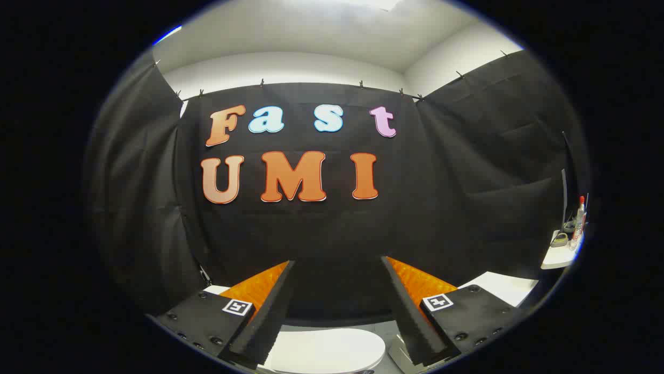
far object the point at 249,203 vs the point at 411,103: the point at 411,103
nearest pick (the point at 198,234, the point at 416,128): the point at 198,234
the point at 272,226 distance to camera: 95 centimeters
